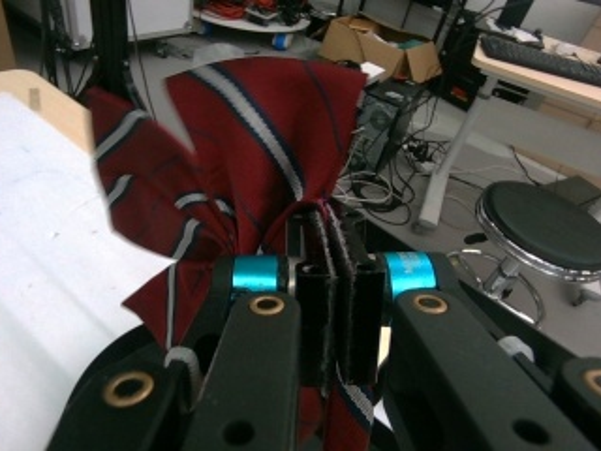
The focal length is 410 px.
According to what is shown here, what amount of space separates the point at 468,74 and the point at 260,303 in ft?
9.19

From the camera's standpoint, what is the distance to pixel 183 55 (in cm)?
230.5

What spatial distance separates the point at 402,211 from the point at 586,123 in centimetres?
80.1

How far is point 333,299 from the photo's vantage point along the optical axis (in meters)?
0.08

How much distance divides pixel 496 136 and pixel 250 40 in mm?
1769

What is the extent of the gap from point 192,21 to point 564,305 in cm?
240.0

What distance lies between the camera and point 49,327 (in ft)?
0.96

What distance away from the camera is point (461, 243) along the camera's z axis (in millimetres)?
1567

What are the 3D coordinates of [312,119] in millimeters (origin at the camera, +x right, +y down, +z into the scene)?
(3, -28, 108)

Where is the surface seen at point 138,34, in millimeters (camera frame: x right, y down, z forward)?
(-877, -1029, 2147)

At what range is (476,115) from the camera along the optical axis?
1.55 metres

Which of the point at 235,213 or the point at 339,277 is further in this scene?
the point at 235,213

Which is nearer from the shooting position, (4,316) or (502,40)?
(4,316)

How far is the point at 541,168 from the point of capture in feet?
7.21

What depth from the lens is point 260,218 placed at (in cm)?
11.7

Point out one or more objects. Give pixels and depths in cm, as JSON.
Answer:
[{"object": "red striped cloth", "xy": [258, 141], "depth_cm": 10.9}]

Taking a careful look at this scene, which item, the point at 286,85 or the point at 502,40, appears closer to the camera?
the point at 286,85

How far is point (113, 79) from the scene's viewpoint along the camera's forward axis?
1280 mm
